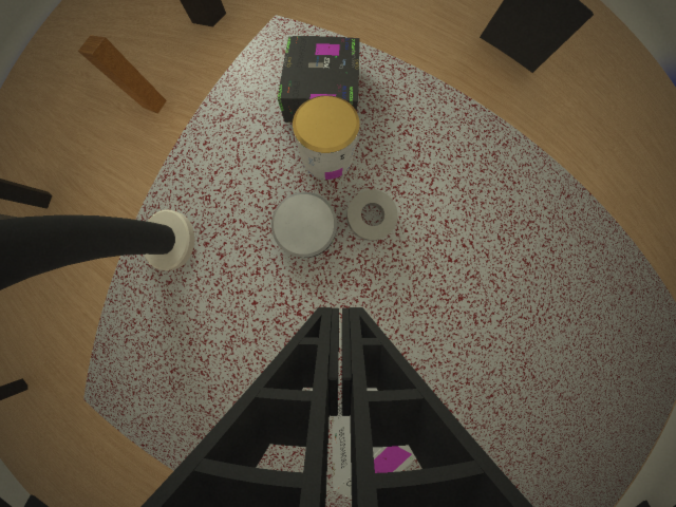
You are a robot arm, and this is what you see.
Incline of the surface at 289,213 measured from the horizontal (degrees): 0°
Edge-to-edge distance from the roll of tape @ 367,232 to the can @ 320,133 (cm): 3.7cm
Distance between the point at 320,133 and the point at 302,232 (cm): 12.7cm
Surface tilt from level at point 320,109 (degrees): 0°
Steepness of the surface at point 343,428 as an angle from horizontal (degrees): 90°
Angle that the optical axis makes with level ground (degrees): 87°
